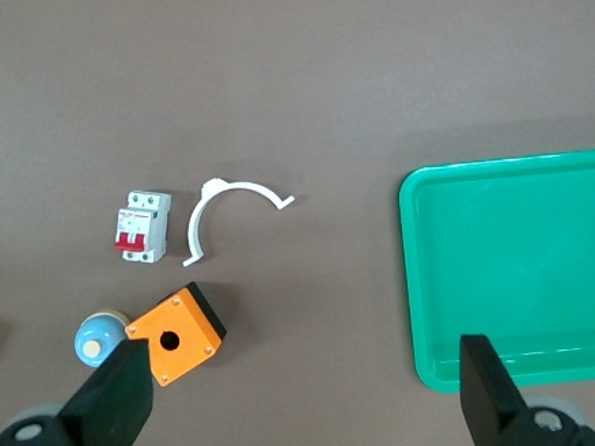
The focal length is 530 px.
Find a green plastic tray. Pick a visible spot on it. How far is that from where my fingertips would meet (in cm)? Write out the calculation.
Where the fingertips would meet: pixel (305, 346), depth ≈ 16.4 cm
Green plastic tray: pixel (559, 254), depth ≈ 62.2 cm
Forward = object depth − fingertip depth = 62.2 − 16.4 = 45.8 cm
Right of the fingertips ≈ 27.0 cm
Down from the fingertips ≈ 5.9 cm
Total distance = √(forward² + right² + down²) = √(45.8² + 27.0² + 5.9²) = 53.5 cm
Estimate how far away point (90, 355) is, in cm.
59.1
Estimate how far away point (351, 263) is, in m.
0.629
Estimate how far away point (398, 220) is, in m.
0.627
